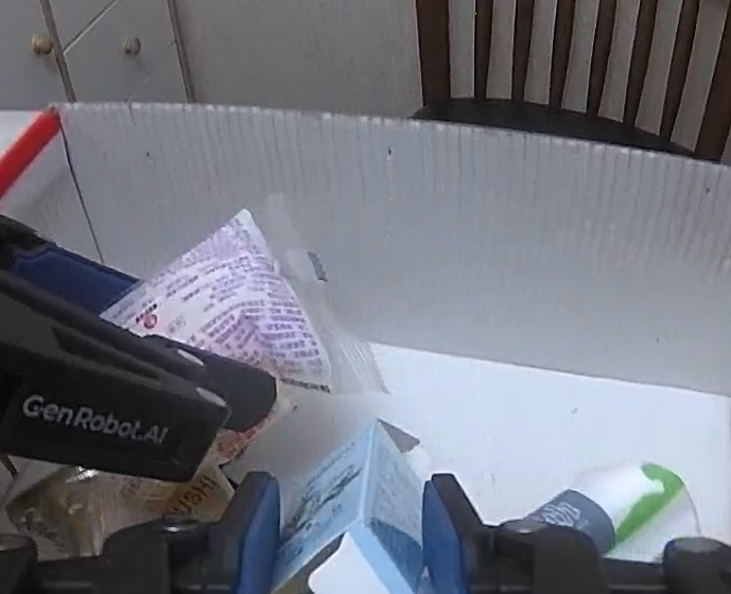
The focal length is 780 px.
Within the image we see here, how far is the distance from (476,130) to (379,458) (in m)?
0.14

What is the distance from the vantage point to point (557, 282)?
28.1 cm

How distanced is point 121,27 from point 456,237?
32.06 inches

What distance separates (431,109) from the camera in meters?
1.09

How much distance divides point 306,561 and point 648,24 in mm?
976

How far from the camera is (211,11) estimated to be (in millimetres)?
1099

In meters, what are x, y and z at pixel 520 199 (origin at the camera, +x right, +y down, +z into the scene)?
(0.052, -0.033, 0.261)

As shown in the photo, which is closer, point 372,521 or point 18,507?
point 372,521

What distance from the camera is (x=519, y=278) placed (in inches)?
11.19

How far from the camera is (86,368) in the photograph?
126mm

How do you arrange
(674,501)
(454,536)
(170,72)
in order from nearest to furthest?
(454,536) < (674,501) < (170,72)

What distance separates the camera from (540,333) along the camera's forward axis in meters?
0.30

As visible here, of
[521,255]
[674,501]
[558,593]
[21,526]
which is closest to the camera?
[558,593]

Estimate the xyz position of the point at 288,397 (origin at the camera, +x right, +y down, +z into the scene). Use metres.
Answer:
(-0.022, 0.029, 0.226)

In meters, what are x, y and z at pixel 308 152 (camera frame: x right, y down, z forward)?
(-0.020, -0.050, 0.271)

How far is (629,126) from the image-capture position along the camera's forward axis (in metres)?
1.02

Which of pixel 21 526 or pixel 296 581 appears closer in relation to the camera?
pixel 296 581

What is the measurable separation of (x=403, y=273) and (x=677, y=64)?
0.80 meters

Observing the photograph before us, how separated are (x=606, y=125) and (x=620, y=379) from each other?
0.80 meters

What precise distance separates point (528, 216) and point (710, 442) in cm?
11.6

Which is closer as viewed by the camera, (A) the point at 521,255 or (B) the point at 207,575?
(B) the point at 207,575

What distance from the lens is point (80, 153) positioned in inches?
11.59

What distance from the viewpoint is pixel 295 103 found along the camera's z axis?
119.3 centimetres
